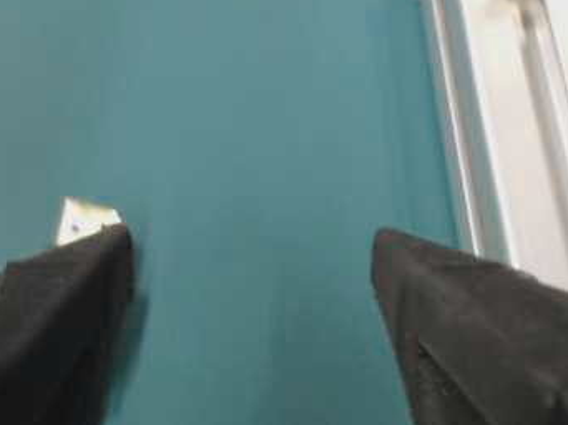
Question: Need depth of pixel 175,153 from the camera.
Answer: 23.5 cm

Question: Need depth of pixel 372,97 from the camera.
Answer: 24.9 cm

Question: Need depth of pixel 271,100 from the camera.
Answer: 24.6 cm

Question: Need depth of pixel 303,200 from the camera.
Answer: 22.9 cm

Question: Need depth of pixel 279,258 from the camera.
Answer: 22.0 cm

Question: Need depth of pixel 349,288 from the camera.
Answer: 21.7 cm

